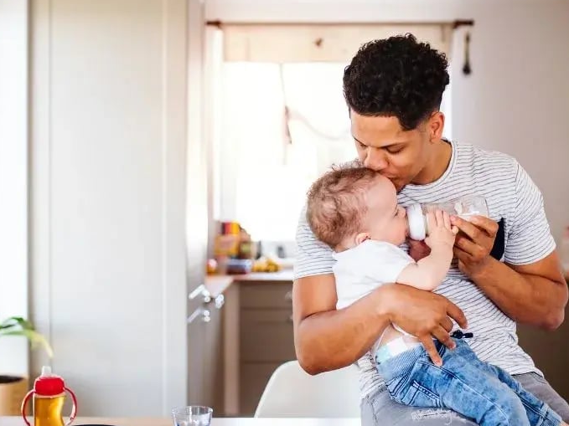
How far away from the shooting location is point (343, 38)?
199 inches

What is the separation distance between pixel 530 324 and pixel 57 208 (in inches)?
85.7

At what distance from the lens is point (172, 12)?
3.30 m

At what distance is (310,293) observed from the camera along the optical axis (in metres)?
1.60

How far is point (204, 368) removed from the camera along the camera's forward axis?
12.7 ft

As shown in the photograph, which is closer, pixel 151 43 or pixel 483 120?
pixel 151 43

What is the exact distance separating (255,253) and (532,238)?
3771 millimetres

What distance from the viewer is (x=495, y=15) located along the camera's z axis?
16.6ft

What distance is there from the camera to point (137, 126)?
332 centimetres

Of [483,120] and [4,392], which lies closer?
[4,392]

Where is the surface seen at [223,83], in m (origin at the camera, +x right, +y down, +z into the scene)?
(-0.39, -0.83, 5.31)

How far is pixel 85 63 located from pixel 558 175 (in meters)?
3.06

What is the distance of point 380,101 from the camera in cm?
152

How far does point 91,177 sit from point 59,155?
157 millimetres

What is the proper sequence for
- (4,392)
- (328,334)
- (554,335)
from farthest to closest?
1. (554,335)
2. (4,392)
3. (328,334)

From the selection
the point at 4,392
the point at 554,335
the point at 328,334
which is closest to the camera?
the point at 328,334

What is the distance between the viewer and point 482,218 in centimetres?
151

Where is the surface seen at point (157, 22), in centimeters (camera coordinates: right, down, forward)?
(-51, -76, 330)

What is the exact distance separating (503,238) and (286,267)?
12.1ft

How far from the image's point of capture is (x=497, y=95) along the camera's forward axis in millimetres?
5088

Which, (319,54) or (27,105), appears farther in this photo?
(319,54)

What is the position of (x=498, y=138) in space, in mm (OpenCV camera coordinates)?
(1319, -460, 5095)

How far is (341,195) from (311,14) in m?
3.86
